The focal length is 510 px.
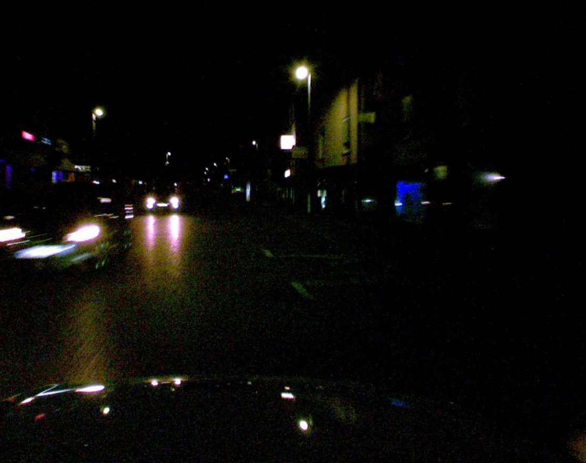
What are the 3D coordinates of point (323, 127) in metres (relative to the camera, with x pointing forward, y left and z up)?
(25.76, -1.51, 5.10)

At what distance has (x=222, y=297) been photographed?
711 centimetres

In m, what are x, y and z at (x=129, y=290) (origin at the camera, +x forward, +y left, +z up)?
(7.45, 2.41, -0.88)

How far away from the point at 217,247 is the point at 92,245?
13.8ft

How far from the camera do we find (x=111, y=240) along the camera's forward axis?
31.4 feet

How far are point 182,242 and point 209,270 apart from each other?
183 inches

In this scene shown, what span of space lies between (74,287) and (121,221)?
3064mm

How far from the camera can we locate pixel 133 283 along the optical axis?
788 cm

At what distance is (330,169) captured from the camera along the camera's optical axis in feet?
80.4

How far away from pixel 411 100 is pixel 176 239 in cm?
826

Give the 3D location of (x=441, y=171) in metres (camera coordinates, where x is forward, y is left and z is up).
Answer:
(14.29, -3.84, 1.59)

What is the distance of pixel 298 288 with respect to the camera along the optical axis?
7.80m

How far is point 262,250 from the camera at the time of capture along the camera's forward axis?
1202cm

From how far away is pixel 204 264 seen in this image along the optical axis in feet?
32.3

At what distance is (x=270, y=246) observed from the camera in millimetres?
12709

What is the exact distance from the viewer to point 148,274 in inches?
346
